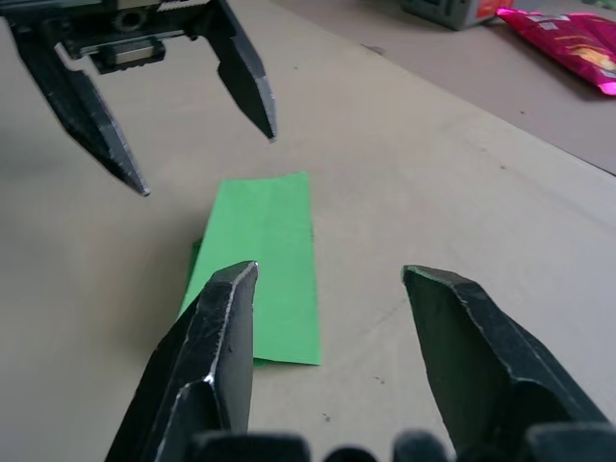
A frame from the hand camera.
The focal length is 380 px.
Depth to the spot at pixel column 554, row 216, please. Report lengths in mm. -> ~246 mm
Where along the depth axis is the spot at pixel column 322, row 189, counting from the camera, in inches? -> ~10.4 in
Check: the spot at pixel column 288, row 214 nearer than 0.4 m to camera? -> Yes
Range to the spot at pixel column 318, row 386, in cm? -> ~17.0 cm
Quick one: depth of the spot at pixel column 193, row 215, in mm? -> ~244 mm
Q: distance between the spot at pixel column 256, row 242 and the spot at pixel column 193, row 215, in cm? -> ~5.6 cm
